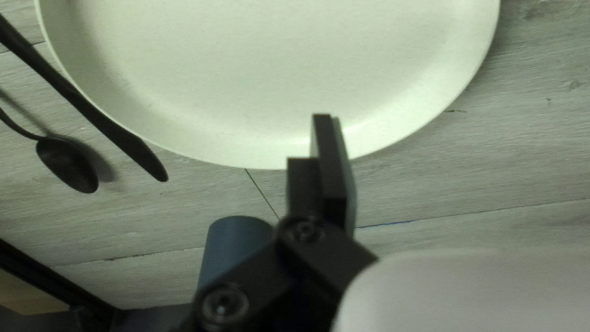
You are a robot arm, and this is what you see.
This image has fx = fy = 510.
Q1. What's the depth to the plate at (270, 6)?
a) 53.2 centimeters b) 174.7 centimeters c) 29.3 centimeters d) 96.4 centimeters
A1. c)

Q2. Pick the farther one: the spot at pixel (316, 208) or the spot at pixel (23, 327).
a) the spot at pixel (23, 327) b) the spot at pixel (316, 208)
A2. a)

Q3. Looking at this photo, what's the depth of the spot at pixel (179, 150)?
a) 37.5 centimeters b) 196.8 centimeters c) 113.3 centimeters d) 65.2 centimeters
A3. a)

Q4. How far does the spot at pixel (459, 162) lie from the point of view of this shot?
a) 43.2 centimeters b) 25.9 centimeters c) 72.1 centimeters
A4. a)

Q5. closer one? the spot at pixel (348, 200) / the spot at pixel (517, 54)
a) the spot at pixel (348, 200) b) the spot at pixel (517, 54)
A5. a)

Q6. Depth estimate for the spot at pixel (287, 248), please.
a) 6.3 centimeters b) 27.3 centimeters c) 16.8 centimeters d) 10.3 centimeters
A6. d)

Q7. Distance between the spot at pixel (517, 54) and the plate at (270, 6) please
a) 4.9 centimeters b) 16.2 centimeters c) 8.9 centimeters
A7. b)

